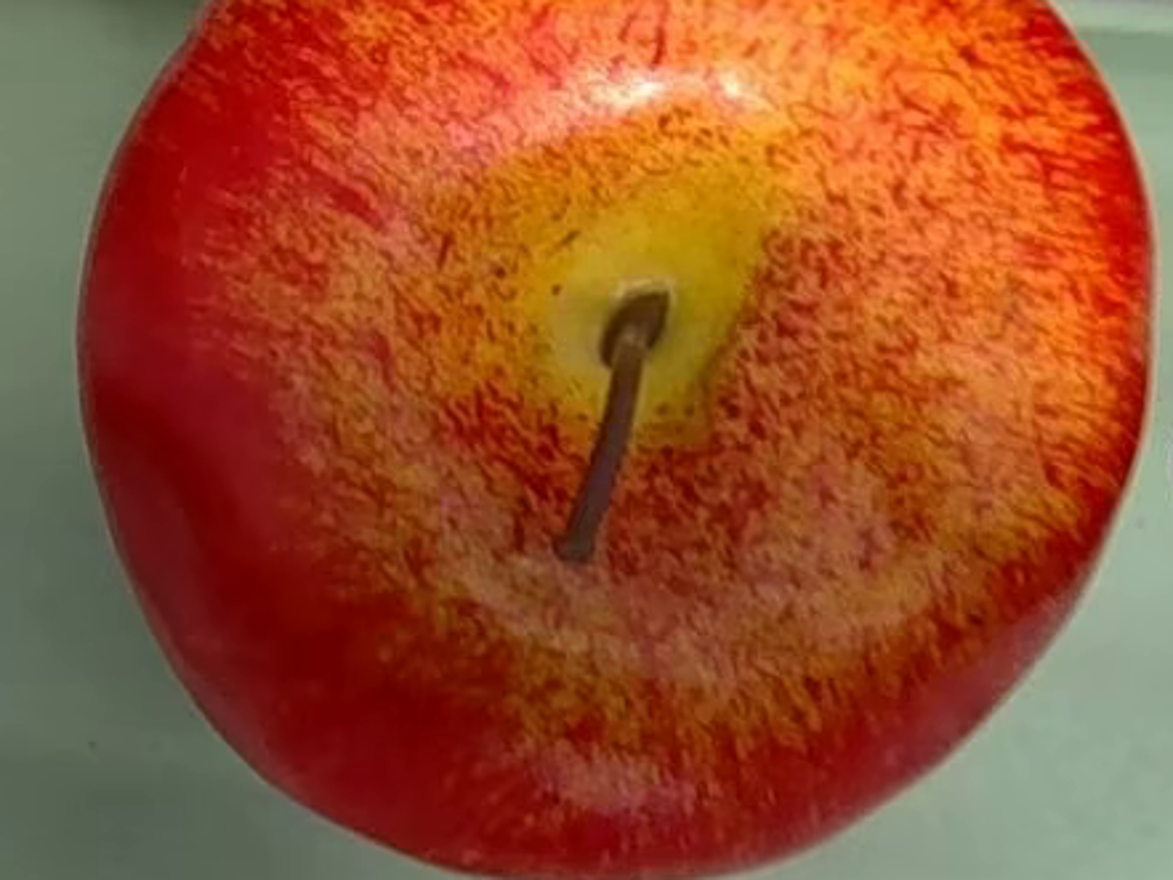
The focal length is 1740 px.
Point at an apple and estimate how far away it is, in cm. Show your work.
Position in the image: (621, 256)
Edges: (129, 133), (1092, 561)
Size in pixels = sqrt((1092 - 129)**2 + (561 - 133)**2) = 1054 px
True size ~ 7.0 cm
Distance from the camera = focal length * true size / size in pixels = 1740 * 7.0 / 1054 = 11.6 cm
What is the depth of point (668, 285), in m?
0.116
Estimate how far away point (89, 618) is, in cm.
19.2
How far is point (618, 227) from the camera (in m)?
0.115
